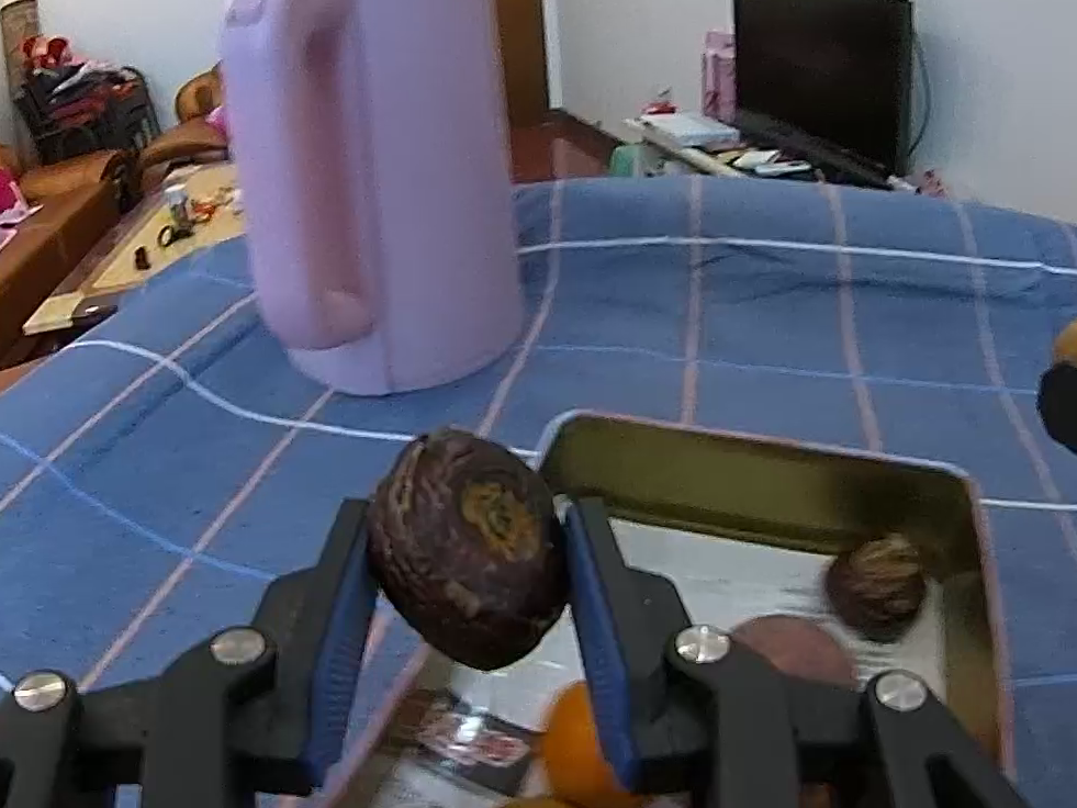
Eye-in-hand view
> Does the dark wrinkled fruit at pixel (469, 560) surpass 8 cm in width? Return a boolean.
false
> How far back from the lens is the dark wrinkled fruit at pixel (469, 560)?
about 0.099 m
